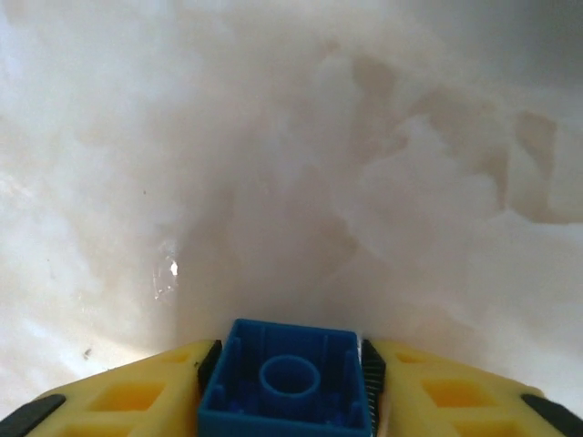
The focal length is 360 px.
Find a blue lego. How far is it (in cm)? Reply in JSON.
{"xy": [286, 380], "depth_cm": 8.8}
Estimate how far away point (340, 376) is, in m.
0.088
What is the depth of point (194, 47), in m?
0.074
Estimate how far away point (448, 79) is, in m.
0.073
